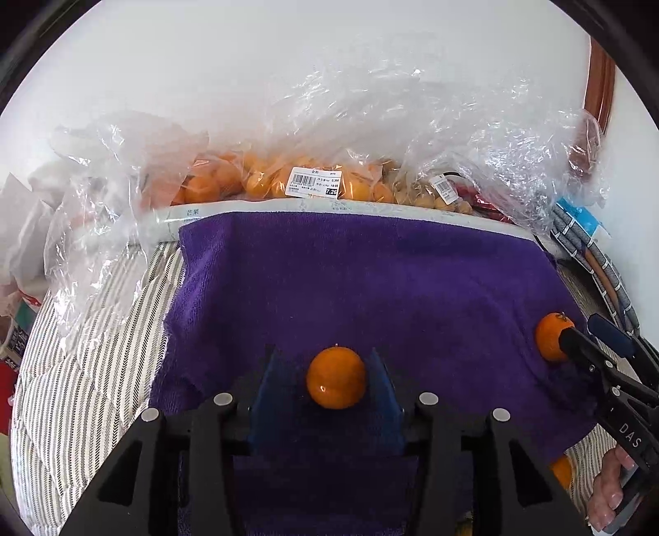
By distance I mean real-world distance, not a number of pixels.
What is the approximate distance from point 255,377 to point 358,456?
7.4cm

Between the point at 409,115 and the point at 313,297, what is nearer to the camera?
the point at 313,297

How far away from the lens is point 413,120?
0.260 m

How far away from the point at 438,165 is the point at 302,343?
0.830ft

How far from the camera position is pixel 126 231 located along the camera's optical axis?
14.9cm

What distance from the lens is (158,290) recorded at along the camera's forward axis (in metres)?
0.175

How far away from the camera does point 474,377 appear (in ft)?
0.472

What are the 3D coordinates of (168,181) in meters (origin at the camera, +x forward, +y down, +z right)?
(0.186, -0.097, -0.146)

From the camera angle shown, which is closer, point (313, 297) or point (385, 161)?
point (313, 297)

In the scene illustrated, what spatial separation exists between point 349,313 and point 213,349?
3.57 inches

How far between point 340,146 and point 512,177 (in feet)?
0.751

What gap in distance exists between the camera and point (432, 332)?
0.166 m

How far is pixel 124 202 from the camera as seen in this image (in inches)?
5.89

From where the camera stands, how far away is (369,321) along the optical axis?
168 mm

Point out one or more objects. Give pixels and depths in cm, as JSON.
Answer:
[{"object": "small orange", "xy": [336, 377], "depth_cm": 11.7}, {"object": "purple towel", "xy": [371, 280], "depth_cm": 19.1}]

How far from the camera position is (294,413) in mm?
125

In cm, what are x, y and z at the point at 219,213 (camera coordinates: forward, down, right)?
(19.0, -6.0, -8.8)

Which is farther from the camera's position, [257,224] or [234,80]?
[234,80]
